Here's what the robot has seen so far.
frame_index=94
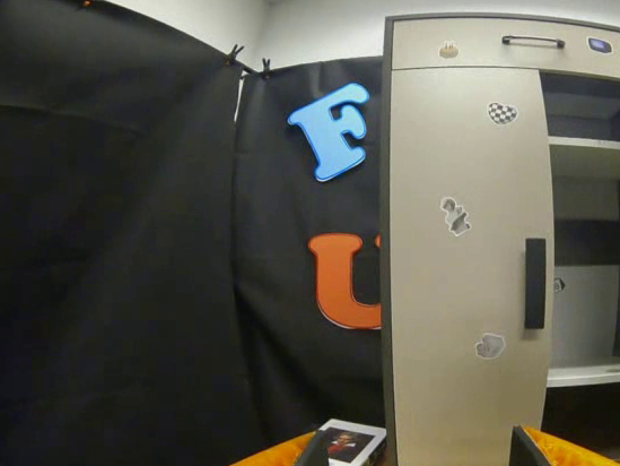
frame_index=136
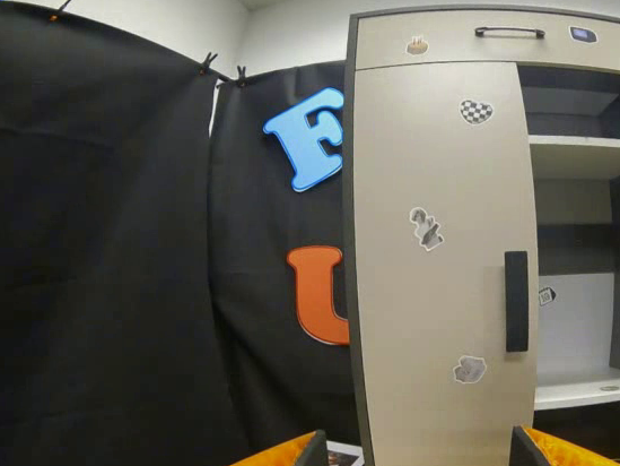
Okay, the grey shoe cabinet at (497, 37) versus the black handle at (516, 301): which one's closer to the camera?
The black handle.
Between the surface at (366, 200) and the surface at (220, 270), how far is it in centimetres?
Around 67.3cm.
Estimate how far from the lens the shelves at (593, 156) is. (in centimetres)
Around 44.6cm.
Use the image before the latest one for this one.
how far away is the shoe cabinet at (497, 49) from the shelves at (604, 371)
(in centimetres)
Around 67.8cm.
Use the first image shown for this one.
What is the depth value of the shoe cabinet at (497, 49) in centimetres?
Around 48.8cm.
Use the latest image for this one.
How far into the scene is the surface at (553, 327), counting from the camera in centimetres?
Around 60.7cm.
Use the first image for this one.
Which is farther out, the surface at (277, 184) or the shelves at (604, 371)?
The surface at (277, 184).
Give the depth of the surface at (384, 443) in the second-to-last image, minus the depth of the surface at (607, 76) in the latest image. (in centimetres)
27.8cm.
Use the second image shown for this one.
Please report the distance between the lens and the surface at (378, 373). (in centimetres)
Around 46.4cm.
